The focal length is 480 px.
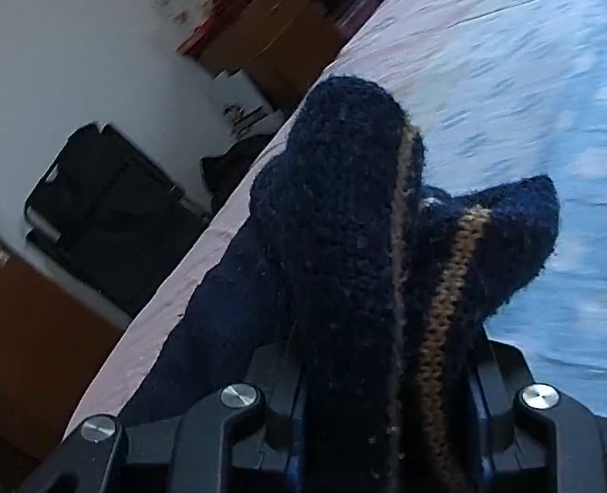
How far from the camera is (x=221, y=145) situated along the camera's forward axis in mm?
2250

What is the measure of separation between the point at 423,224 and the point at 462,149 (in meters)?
0.354

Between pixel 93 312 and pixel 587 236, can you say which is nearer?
pixel 587 236

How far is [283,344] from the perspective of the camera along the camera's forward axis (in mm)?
98

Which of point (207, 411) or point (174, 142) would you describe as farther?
point (174, 142)

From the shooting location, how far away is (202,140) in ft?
7.216

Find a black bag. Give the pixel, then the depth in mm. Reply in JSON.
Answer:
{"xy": [109, 207], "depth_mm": 1884}

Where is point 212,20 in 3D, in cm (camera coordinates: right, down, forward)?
(-39.6, -88.8, 174.1)

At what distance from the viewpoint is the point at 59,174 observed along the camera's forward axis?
5.950 ft

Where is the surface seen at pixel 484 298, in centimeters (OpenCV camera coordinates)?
(3.4, 1.0, 8.6)

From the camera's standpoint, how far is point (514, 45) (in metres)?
0.438

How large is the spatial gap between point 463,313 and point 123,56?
7.293 ft

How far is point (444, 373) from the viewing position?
0.081m

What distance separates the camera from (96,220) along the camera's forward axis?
6.171 ft

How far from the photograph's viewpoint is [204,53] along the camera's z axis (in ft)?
6.526

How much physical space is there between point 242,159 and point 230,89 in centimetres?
34.3

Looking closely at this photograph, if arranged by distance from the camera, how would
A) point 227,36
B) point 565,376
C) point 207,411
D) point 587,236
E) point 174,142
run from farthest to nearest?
point 174,142
point 227,36
point 587,236
point 565,376
point 207,411

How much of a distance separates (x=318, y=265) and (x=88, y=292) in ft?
7.194
